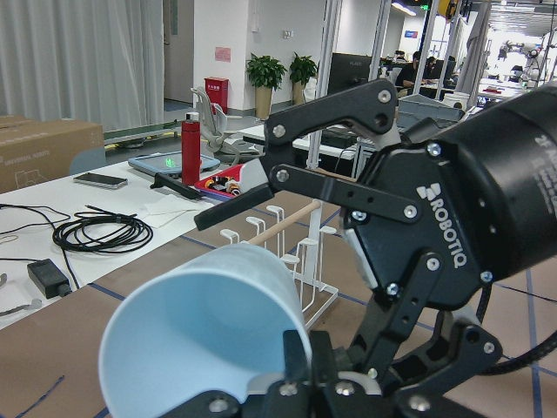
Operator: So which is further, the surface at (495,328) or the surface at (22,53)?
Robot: The surface at (22,53) is more distant.
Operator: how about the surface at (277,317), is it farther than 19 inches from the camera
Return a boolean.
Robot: false
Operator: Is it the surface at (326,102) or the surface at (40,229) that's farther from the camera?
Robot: My answer is the surface at (40,229).
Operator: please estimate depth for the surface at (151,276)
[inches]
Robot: Maybe 29.8 inches.
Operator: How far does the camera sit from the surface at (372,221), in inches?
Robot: 7.1 inches.
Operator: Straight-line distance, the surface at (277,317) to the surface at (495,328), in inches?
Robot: I get 25.5 inches.
